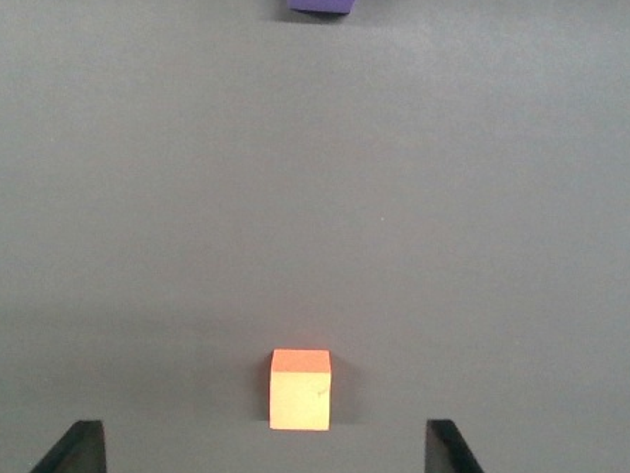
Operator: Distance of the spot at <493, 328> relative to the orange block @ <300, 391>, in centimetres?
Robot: Roughly 22.2cm in a straight line.
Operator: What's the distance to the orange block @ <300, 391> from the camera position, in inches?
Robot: I'd say 21.4in.
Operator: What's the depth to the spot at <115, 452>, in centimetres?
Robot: That's 61.5cm.
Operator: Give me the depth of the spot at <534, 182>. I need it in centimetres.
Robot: Roughly 57.2cm.
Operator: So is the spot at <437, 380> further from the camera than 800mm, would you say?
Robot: No
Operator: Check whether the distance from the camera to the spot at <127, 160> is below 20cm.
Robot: No
